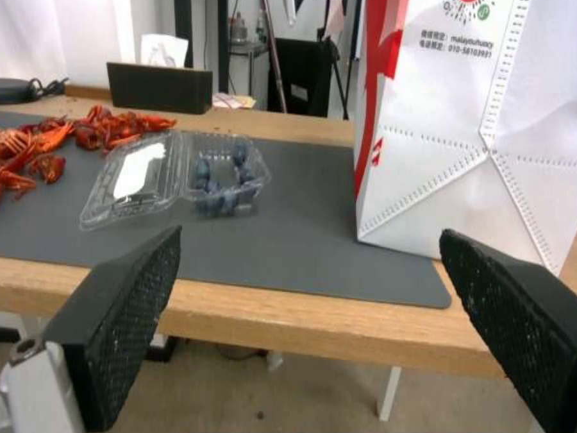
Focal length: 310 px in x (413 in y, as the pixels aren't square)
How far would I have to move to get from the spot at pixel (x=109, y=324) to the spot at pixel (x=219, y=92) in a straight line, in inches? 60.9
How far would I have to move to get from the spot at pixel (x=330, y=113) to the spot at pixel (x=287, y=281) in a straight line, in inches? 96.3
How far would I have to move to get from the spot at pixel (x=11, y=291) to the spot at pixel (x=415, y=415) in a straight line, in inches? 48.2
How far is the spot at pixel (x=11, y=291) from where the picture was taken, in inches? 9.9
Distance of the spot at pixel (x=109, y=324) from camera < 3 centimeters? Nope
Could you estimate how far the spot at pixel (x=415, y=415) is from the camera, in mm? 1128
